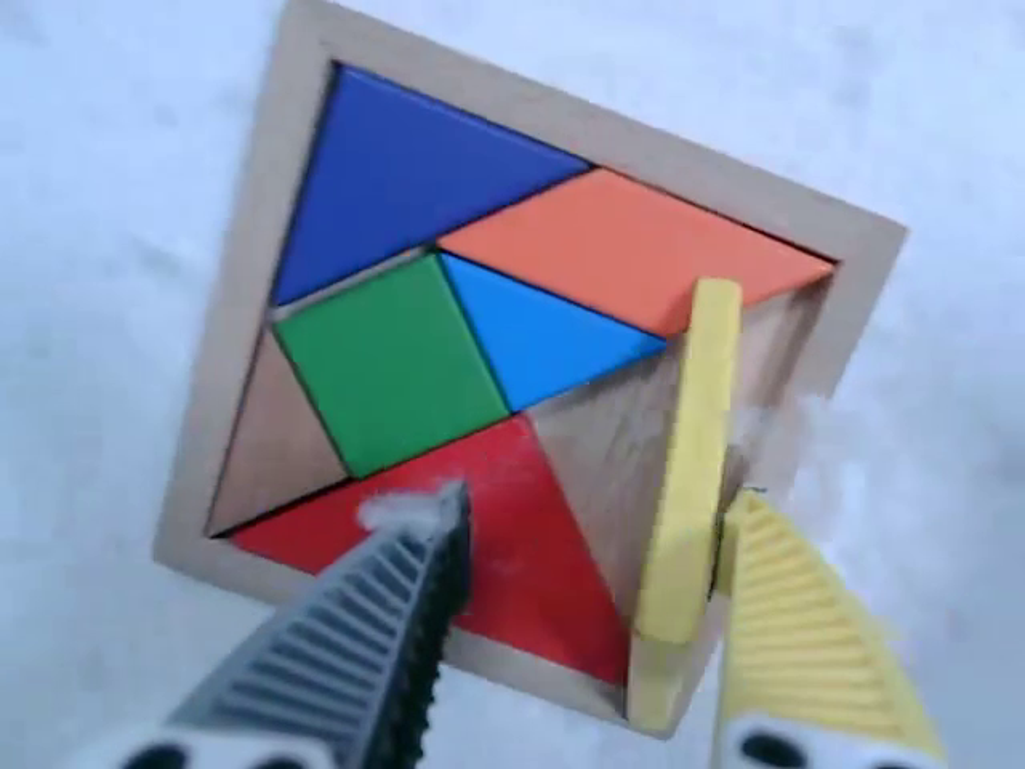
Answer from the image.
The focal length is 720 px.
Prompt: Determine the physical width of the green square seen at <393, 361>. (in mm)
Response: roughly 37 mm

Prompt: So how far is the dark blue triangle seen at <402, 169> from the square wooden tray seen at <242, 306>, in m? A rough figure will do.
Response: roughly 0.04 m

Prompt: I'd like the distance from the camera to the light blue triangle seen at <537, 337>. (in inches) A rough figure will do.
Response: roughly 6 in

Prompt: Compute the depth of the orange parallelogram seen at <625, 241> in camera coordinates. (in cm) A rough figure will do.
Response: roughly 14 cm

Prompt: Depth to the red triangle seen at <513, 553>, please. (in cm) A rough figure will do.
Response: roughly 16 cm

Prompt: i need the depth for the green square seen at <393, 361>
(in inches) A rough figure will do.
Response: roughly 6 in

